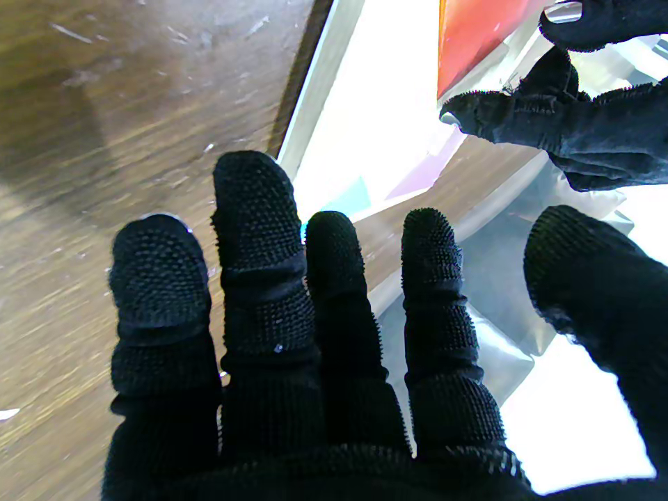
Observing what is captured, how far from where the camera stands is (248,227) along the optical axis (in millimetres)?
71

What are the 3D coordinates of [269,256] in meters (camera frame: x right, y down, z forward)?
(-0.012, 0.001, 0.072)

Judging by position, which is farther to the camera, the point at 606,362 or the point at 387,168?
the point at 387,168

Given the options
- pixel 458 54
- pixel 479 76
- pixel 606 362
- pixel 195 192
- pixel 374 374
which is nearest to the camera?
pixel 606 362

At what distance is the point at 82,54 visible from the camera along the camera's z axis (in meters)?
0.076

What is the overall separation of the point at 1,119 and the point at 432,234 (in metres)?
0.104

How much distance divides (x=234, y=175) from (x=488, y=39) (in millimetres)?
166

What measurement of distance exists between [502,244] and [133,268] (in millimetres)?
611

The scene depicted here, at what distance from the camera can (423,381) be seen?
0.106m

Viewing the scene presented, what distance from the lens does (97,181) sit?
0.327ft

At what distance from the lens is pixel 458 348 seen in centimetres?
10.6

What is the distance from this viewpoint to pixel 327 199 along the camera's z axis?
184 mm

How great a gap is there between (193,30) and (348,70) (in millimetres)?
53

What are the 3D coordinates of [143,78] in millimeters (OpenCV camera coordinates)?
(-44, -40, 88)

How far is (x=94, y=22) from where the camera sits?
73mm

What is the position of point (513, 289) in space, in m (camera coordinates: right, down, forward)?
(0.266, 0.057, 0.562)

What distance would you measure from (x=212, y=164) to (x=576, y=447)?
23.48 inches

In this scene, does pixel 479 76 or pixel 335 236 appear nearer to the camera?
pixel 335 236

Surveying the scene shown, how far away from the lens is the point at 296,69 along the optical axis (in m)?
0.120

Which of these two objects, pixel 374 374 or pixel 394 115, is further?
pixel 394 115

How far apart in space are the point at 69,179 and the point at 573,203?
0.756 m

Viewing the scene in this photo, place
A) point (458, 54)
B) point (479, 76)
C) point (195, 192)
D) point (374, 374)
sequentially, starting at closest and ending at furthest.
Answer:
point (374, 374), point (195, 192), point (458, 54), point (479, 76)

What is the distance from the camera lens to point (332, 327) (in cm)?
10.5
